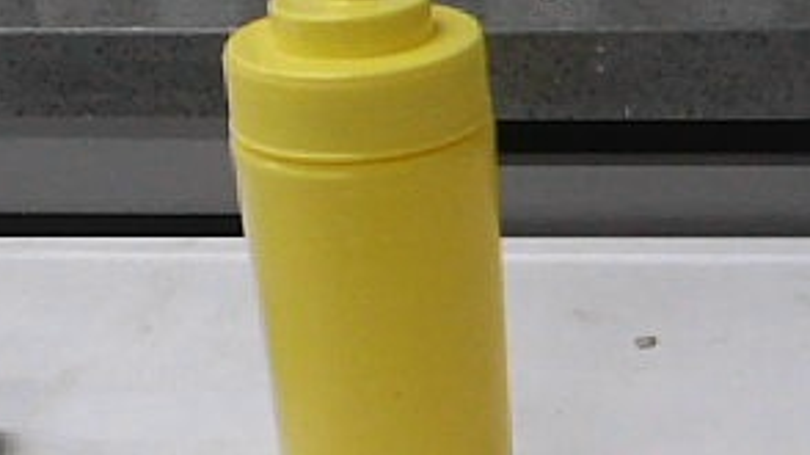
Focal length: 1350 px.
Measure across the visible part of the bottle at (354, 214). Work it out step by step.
Actual span: about 6.3 cm
Edge pixels: (243, 226), (498, 200)
Span in the image = sqrt((498 - 243)^2 + (226 - 200)^2) = 256 px
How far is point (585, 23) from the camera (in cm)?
55.9
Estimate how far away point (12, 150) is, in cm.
60.4
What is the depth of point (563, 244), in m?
0.590
